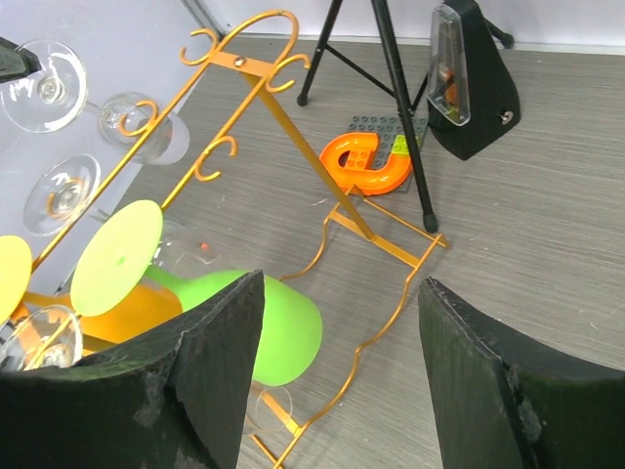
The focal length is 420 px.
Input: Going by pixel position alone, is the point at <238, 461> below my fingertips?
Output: Yes.
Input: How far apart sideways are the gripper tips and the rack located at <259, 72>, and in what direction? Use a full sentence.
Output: The lateral move that lines the hand up with the rack located at <259, 72> is 58 millimeters to the left.
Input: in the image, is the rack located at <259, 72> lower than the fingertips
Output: No.
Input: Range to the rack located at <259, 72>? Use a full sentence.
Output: From the viewpoint of this photo, the rack located at <259, 72> is 293 millimeters away.
